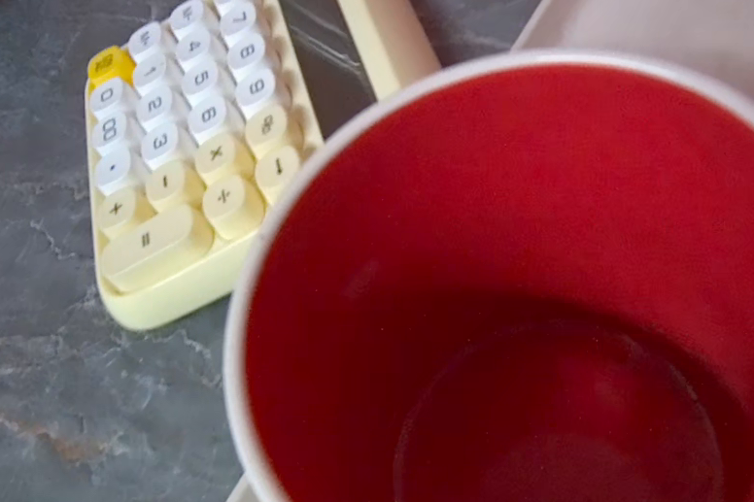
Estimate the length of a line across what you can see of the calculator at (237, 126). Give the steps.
Actual span ≈ 12.6 cm
Edge pixels: (91, 216), (417, 18)
Span in the image = sqrt((417 - 91)^2 + (216 - 18)^2) = 381 px
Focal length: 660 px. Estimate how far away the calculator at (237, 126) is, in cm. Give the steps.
Distance from the camera = focal length * actual span / span in the image = 660 * 12.6 / 381 = 21.8 cm
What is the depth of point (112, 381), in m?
0.221
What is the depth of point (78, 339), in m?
0.234
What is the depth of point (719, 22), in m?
0.201
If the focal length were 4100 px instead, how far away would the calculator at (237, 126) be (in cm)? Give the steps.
Distance from the camera = focal length * actual span / span in the image = 4100 * 12.6 / 381 = 135.6 cm
